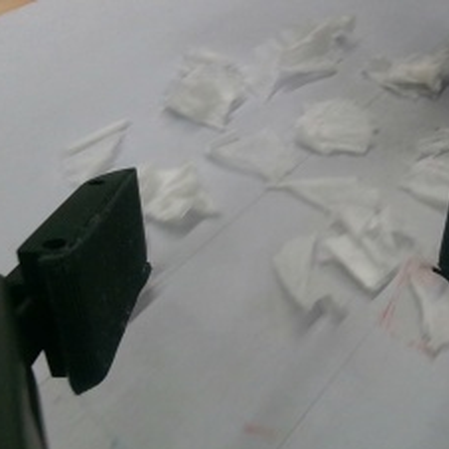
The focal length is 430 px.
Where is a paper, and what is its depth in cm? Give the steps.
Location: (90, 153)
Edges: (63, 170), (120, 141)
Apparent span = sqrt((120 - 63)^2 + (170 - 141)^2) = 64 px
Physical span: about 3.8 cm
Distance from the camera = focal length * physical span / apparent span = 430 * 3.8 / 64 = 25.5 cm
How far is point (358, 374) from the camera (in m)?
0.187
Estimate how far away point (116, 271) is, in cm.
9.0
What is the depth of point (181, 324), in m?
0.200
